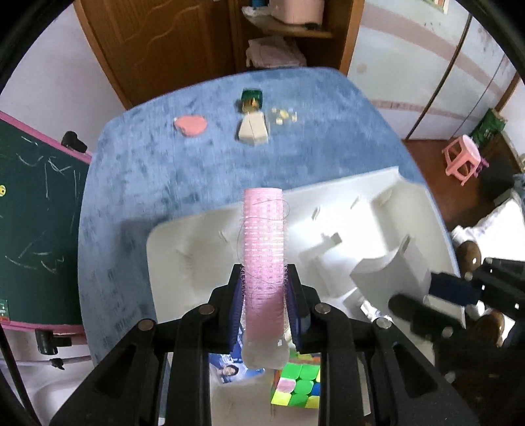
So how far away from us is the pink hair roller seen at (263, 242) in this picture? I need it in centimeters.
Looking through the camera, the pink hair roller seen at (263, 242) is about 10.5 cm away.
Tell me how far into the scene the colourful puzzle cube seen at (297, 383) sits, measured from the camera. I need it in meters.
The z-distance from the camera to the colourful puzzle cube seen at (297, 383) is 0.145 m.
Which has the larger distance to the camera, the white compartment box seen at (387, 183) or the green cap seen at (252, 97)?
In terms of distance to the camera, between the white compartment box seen at (387, 183) and the green cap seen at (252, 97) the larger belongs to the green cap.
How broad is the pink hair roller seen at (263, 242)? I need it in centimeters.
The width across the pink hair roller seen at (263, 242) works out to 2.1 cm.
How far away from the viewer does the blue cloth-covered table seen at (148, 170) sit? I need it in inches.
Relative to the camera, the blue cloth-covered table seen at (148, 170) sits at a depth of 11.9 in.
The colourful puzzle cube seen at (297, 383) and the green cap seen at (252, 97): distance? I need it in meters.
The green cap seen at (252, 97) lies at a distance from the colourful puzzle cube seen at (297, 383) of about 0.416 m.
